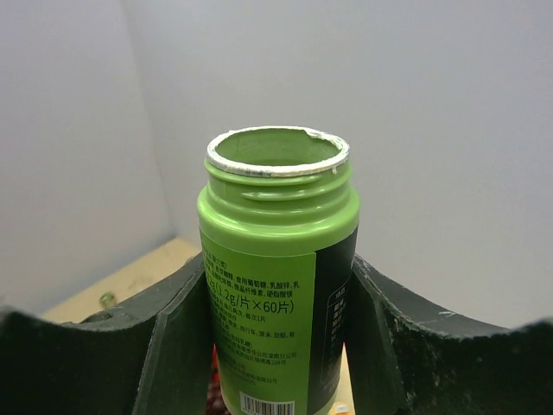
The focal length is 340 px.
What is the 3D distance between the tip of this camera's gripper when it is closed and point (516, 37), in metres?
0.378

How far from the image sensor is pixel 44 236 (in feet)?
2.667

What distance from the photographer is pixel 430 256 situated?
53.7 centimetres

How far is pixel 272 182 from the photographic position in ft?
0.251

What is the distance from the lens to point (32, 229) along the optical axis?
31.01 inches

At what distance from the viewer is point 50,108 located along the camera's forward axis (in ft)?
2.419

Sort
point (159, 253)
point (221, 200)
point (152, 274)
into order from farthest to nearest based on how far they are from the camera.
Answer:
point (159, 253)
point (152, 274)
point (221, 200)

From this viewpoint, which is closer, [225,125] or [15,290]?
[225,125]

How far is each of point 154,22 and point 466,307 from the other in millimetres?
822

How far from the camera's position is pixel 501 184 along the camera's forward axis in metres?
0.425

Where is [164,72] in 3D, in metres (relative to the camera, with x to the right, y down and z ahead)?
(-0.274, -0.324, 0.778)

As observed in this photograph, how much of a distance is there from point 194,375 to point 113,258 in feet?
3.274

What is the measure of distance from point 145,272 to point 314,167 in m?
0.966

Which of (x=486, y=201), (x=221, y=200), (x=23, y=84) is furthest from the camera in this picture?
(x=23, y=84)

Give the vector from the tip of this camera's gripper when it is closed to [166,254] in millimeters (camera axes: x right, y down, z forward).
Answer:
(-347, 107, 861)

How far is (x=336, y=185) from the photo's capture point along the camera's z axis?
83mm

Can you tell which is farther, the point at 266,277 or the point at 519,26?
the point at 519,26

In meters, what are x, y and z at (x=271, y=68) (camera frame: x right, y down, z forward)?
(-0.020, -0.246, 0.579)

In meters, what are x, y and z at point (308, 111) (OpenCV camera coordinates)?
(0.043, -0.169, 0.569)

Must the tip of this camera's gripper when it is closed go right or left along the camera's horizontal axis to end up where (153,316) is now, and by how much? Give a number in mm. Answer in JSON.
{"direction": "left", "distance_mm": 27}

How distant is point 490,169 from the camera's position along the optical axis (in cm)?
42.5

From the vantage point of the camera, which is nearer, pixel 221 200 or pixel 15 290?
pixel 221 200

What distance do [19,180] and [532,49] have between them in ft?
3.047

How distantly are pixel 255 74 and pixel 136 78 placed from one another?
1.371 feet

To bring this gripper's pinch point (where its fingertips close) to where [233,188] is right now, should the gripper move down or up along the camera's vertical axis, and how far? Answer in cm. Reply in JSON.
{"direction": "up", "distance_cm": 2.4}

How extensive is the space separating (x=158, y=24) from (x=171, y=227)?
0.603m

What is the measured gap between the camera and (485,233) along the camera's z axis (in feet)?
1.527
